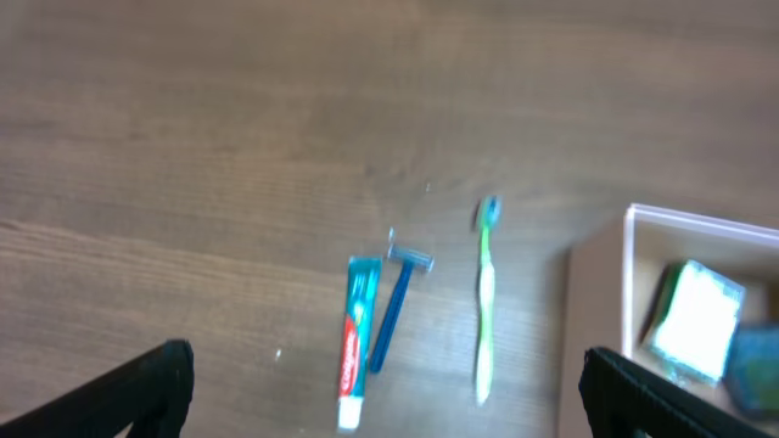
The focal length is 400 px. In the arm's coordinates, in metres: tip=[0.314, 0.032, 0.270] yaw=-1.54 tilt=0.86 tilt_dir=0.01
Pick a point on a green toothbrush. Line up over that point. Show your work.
Green toothbrush: at (488, 217)
Where the gripper would land: (383, 381)
Gap right in the picture ≈ 0.102 m
Gap up in the picture ≈ 0.151 m
Picture right, in the arm's axes = (cos(yaw), sin(yaw)) = (cos(-1.54), sin(-1.54)) = (0.031, -1.000)
Picture up, in the arm's axes = (-sin(yaw), cos(yaw)) = (1.000, 0.031)
Move = gap right × picture right + gap up × picture up = 0.102 × (0.031, -1.000) + 0.151 × (1.000, 0.031) = (0.154, -0.097) m
Target = tip + move = (0.314, 0.032) + (0.154, -0.097) = (0.468, -0.065) m
Distance to move = √(0.154² + (-0.097)²) = 0.182 m
Lined up before the move (within 0.02 m)? 0.182 ≥ 0.02, so no
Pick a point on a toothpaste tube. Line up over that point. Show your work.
Toothpaste tube: at (363, 267)
Where the gripper would land: (383, 381)
Gap right in the picture ≈ -0.021 m
Gap up in the picture ≈ 0.101 m
Picture right, in the arm's axes = (cos(yaw), sin(yaw)) = (cos(-1.54), sin(-1.54)) = (0.031, -1.000)
Picture up, in the arm's axes = (-sin(yaw), cos(yaw)) = (1.000, 0.031)
Move = gap right × picture right + gap up × picture up = -0.021 × (0.031, -1.000) + 0.101 × (1.000, 0.031) = (0.100, 0.024) m
Target = tip + move = (0.314, 0.032) + (0.100, 0.024) = (0.414, 0.056) m
Distance to move = √(0.100² + 0.024²) = 0.103 m
Lined up before the move (within 0.02 m)? 0.103 ≥ 0.02, so no
